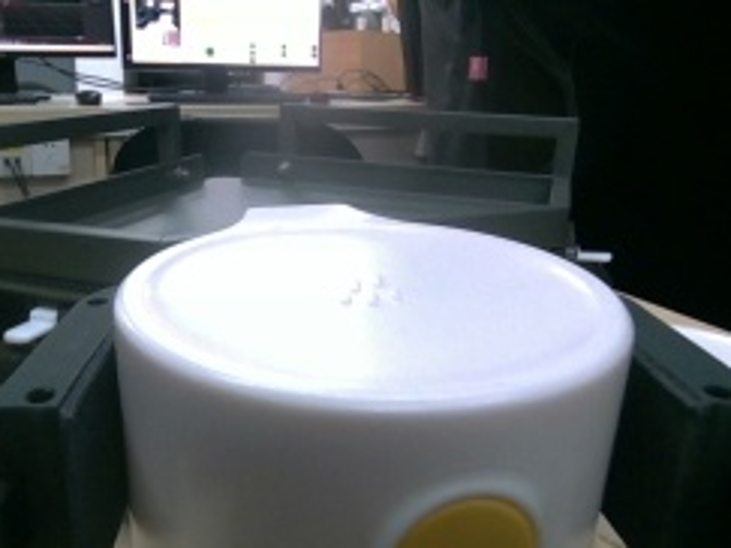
Which of the point at column 236, row 82 and the point at column 645, row 31 is the camera farther from?
The point at column 236, row 82
What distance separates the point at column 696, row 435 from the point at column 70, row 146? No need to be exact.
1.59 m
For this image, determine the depth of the point at column 693, row 477. No need to be exact.
0.08 m
Depth estimate for the point at column 696, row 435, please. No need to be exact.
0.07 m
which is deeper the point at column 422, row 266 or the point at column 320, row 534
The point at column 422, row 266
The point at column 70, row 146 — depth? No need to be exact.
1.45 m
